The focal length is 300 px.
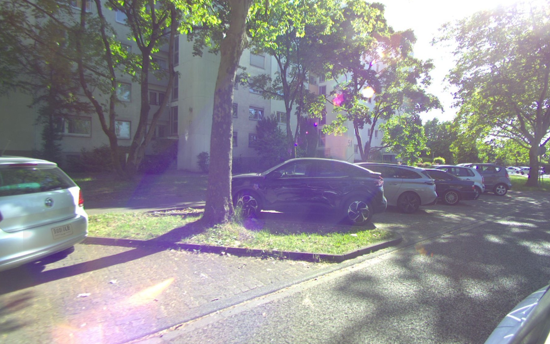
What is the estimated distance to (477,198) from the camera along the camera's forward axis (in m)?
13.5

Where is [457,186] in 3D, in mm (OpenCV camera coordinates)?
(6870, 511, 11537)

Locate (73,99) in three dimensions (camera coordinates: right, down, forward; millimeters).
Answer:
(-10961, -3769, 16405)

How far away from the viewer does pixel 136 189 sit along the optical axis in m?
11.4

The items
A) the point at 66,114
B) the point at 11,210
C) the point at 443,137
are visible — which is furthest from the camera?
the point at 443,137

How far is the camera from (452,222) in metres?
8.06

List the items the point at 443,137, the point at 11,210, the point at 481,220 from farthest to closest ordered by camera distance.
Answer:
the point at 443,137 → the point at 481,220 → the point at 11,210

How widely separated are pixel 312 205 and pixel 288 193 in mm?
635

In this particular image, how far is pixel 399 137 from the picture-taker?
24227 mm

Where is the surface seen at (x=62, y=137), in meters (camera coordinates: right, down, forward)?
(-12.95, -2.04, 18.37)

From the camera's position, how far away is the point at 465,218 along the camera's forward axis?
8643 millimetres

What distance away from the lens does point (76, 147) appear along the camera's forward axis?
20.5 metres

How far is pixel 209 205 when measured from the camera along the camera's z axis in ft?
19.2

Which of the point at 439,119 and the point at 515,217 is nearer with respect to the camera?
the point at 515,217

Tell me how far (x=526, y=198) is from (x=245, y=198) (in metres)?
14.1

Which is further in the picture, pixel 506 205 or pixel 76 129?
pixel 76 129

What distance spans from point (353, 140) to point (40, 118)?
31.9m

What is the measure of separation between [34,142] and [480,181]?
24855mm

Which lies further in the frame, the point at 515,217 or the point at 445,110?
the point at 445,110

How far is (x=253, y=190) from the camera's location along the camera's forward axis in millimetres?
7749

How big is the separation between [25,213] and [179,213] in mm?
3895

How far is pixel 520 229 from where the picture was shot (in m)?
7.48

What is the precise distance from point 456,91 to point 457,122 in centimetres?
2785
